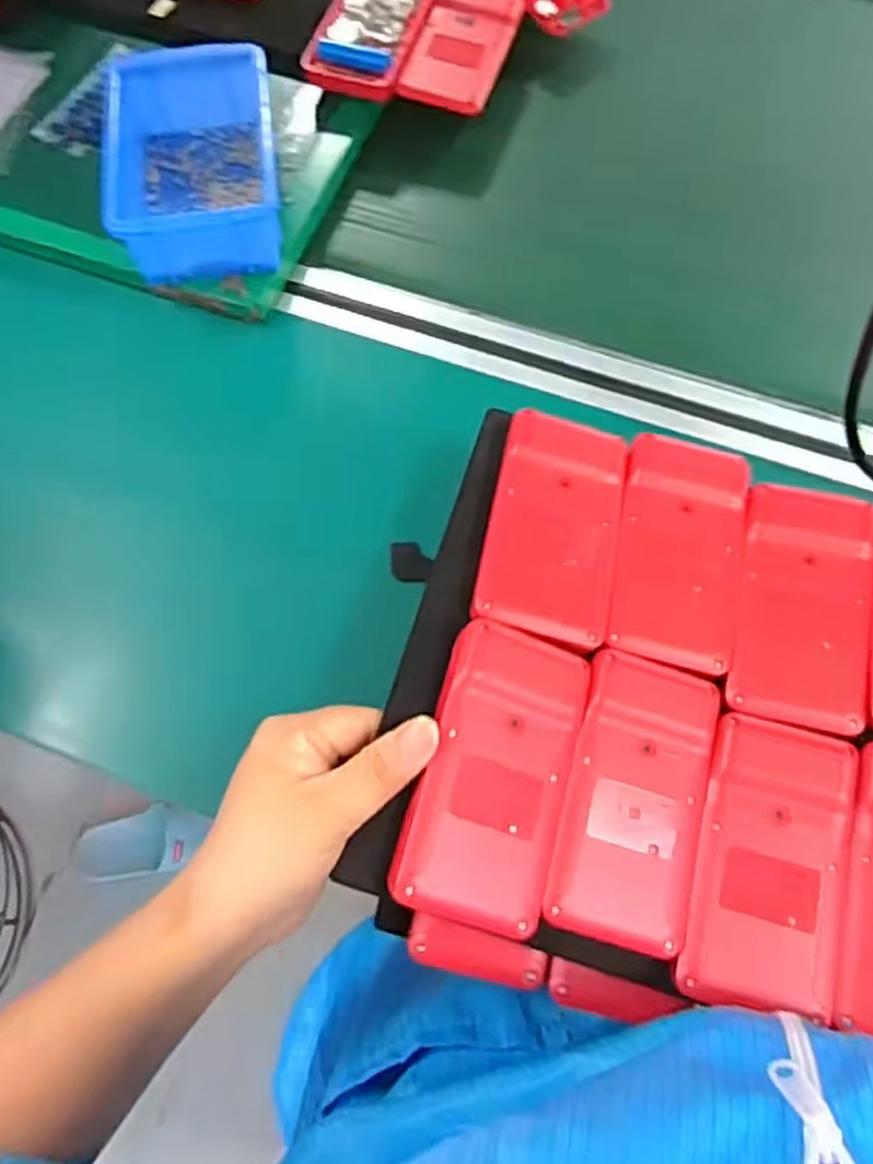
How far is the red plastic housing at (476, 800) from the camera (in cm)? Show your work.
Edge pixels: (536, 638), (456, 922)
Physical size ≈ 12.4 cm
Size in the image = sqrt((536 - 456)^2 + (922 - 638)^2) = 295 px
Focal length ≈ 800 px
Depth = focal length * physical size / size in the image = 800 * 12.4 / 295 = 33.6 cm
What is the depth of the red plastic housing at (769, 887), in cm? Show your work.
Edge pixels: (796, 728), (749, 1008)
Physical size ≈ 12.1 cm
Size in the image = sqrt((796 - 749)^2 + (1008 - 728)^2) = 284 px
Depth = focal length * physical size / size in the image = 800 * 12.1 / 284 = 34.1 cm
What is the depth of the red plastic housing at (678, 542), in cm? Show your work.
Edge pixels: (691, 443), (667, 664)
Physical size ≈ 10.7 cm
Size in the image = sqrt((691 - 667)^2 + (664 - 443)^2) = 222 px
Depth = focal length * physical size / size in the image = 800 * 10.7 / 222 = 38.6 cm
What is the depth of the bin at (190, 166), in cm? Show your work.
Edge pixels: (192, 46), (190, 282)
Physical size ≈ 14.8 cm
Size in the image = sqrt((192 - 190)^2 + (282 - 46)^2) = 236 px
Depth = focal length * physical size / size in the image = 800 * 14.8 / 236 = 50.2 cm
